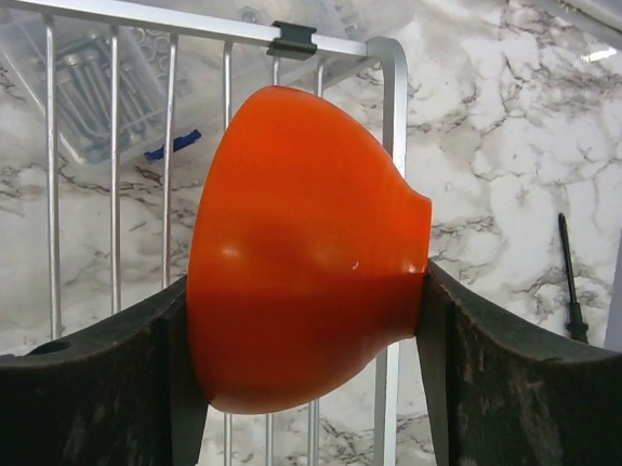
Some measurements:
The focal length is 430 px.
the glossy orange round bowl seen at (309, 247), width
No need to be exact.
I'd put it at 6 cm.
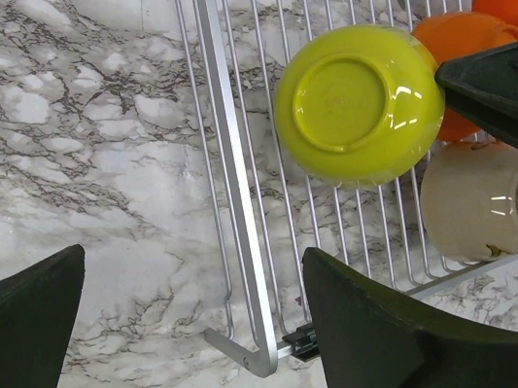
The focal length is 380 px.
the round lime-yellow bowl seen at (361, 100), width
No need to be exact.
I'd put it at 11 cm.
